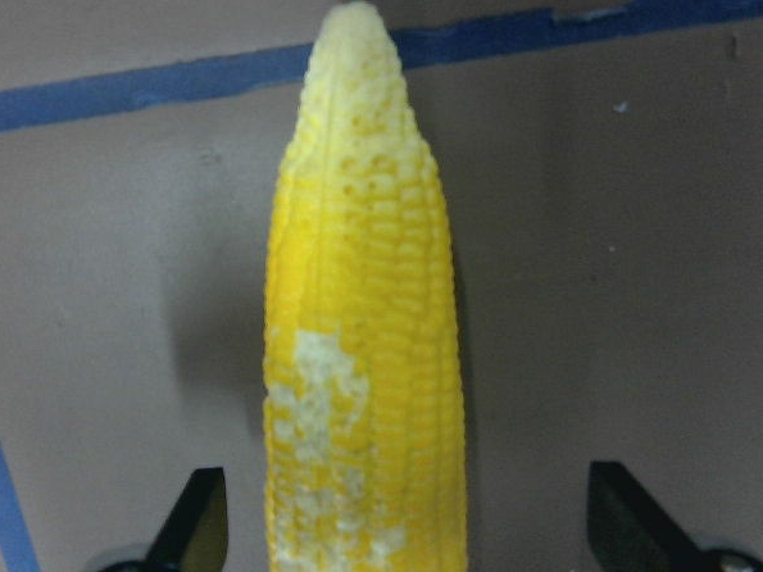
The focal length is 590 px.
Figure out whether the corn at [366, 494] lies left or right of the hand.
Confirmed: left.

